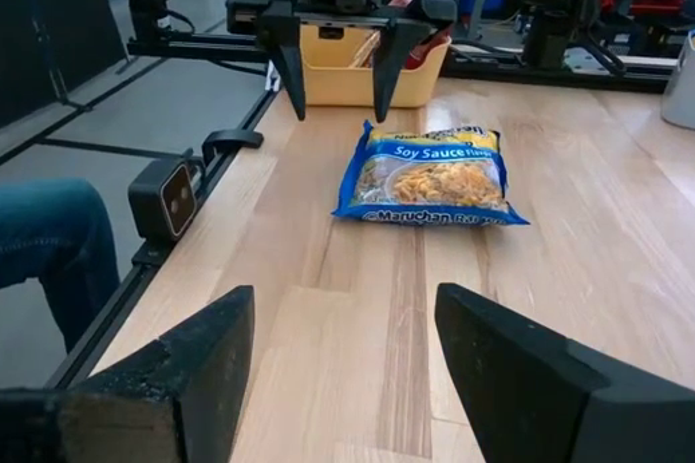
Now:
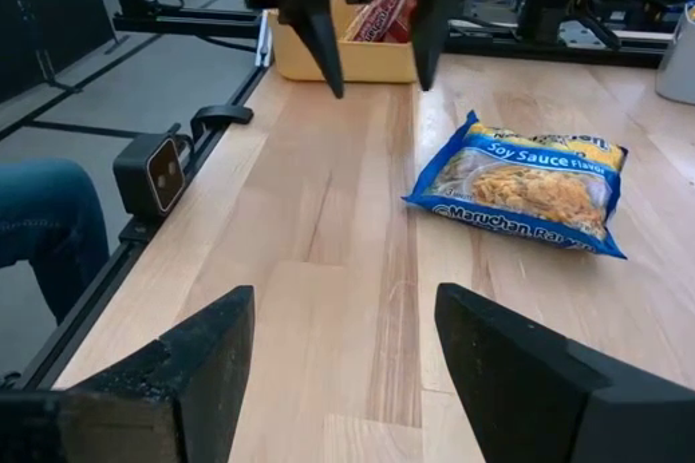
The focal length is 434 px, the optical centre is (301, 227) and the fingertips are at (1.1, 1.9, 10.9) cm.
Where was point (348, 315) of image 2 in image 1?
[357, 342]
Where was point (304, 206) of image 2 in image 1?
[314, 231]
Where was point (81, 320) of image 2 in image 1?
[94, 343]
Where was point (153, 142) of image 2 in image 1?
[166, 168]
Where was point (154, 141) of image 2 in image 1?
[168, 167]
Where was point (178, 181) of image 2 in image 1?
[190, 205]
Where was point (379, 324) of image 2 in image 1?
[388, 351]
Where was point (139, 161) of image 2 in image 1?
[153, 187]
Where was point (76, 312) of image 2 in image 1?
[90, 335]
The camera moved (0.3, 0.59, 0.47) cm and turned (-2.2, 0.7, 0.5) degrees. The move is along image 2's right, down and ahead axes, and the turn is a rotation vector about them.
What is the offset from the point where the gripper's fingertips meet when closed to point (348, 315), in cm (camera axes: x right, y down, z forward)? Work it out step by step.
Same point in image 1: (357, 342)
Lens distortion: small
Corrected for the turn = (357, 342) rotated by (2.2, -0.7, -0.5) degrees = (352, 324)
Shift in y = 324 - 315 = 9 px, too small to triangulate
Estimated depth: about 25.4 cm
Right of the camera = (x - centre x) * depth / focal length = (348 - 301) * 25.4 / 434 = 2.8 cm
Down from the camera = (y - centre y) * depth / focal length = (315 - 227) * 25.4 / 434 = 5.2 cm
Offset = (right, down, depth) - fingertips = (2.8, 5.2, 25.4) - (1.1, 1.9, 10.9) = (1.7, 3.3, 14.5) cm
Would the fingertips close on that exact spot? no
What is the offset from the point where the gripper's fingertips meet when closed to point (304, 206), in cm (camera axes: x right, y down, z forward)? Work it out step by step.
Same point in image 1: (314, 231)
Lens distortion: small
Corrected for the turn = (314, 231) rotated by (2.2, -0.7, -0.5) degrees = (309, 214)
Shift in y = 214 - 206 = 8 px, too small to triangulate
Estimated depth: about 33.4 cm
Right of the camera = (x - centre x) * depth / focal length = (304 - 301) * 33.4 / 434 = 0.2 cm
Down from the camera = (y - centre y) * depth / focal length = (206 - 227) * 33.4 / 434 = -1.6 cm
Offset = (right, down, depth) - fingertips = (0.2, -1.6, 33.4) - (1.1, 1.9, 10.9) = (-0.9, -3.5, 22.5) cm
Would the fingertips close on that exact spot? no
